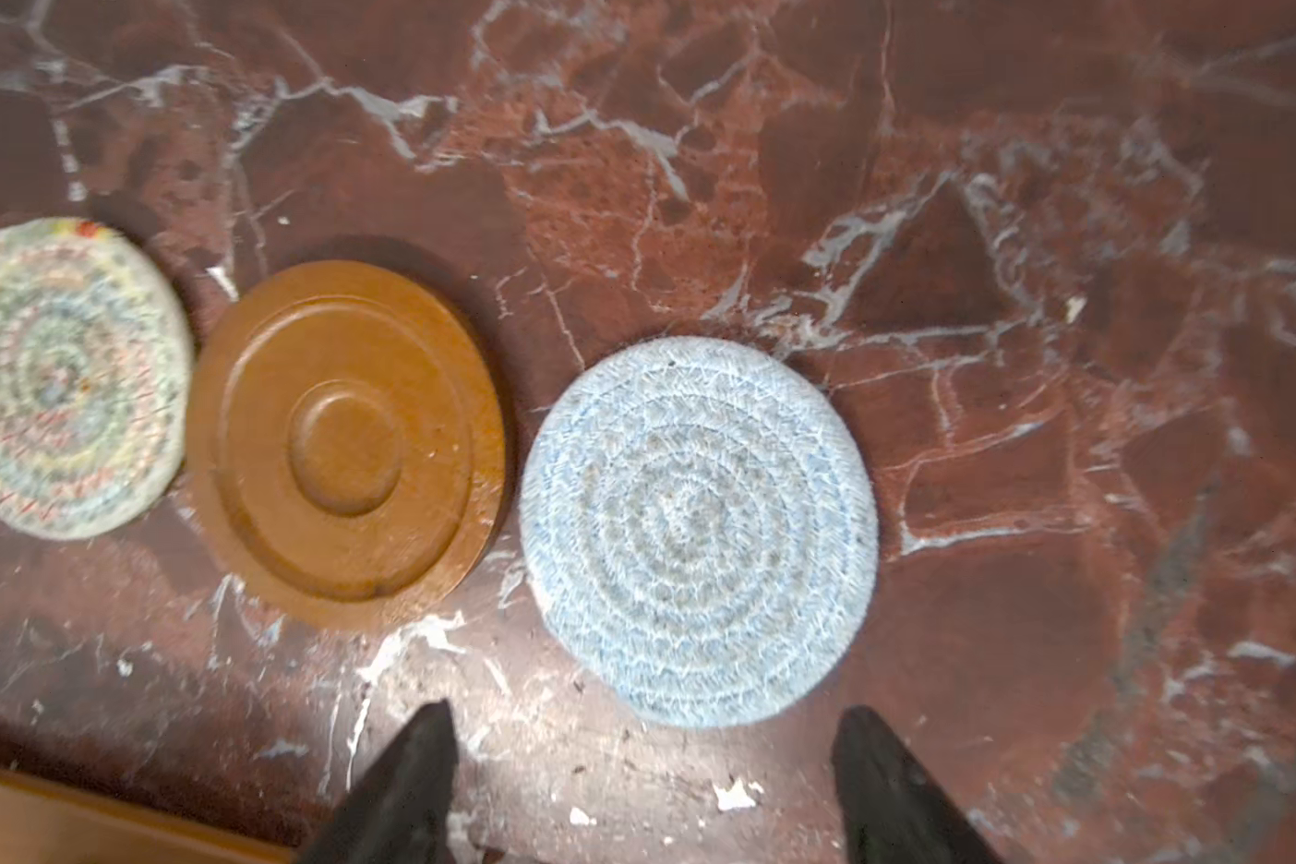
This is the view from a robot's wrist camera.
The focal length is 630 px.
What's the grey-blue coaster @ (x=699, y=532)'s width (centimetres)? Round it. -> 11 cm
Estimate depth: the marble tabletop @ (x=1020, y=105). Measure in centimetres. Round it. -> 17 cm
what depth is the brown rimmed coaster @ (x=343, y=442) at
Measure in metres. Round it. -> 0.20 m
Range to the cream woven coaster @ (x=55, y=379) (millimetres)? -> 216 mm
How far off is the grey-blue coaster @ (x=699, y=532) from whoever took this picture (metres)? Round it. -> 0.18 m
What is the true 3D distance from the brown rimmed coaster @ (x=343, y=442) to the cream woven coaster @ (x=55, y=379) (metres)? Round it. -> 0.11 m
